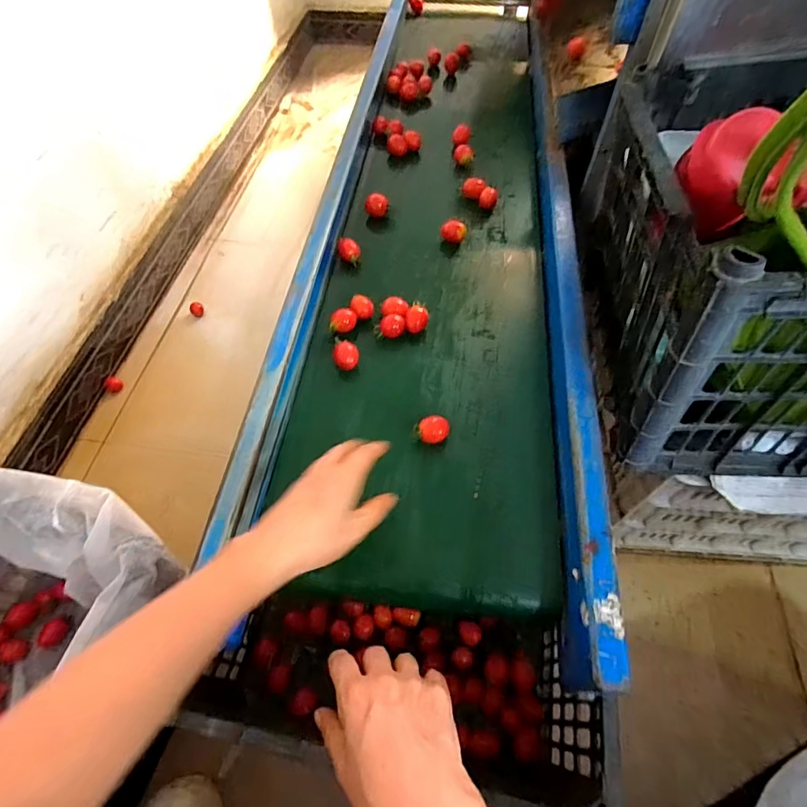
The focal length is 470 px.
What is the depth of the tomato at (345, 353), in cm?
59.3
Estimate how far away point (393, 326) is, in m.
0.603
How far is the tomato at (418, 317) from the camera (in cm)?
62.2
